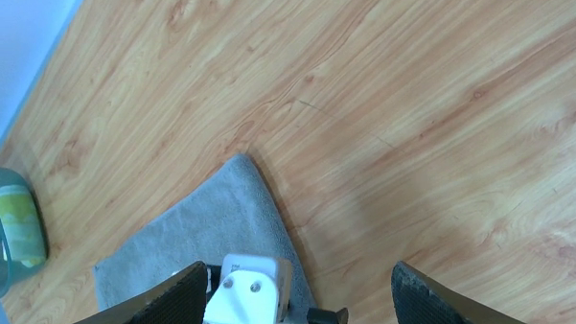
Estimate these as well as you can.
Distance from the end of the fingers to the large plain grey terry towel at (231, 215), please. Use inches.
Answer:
11.3
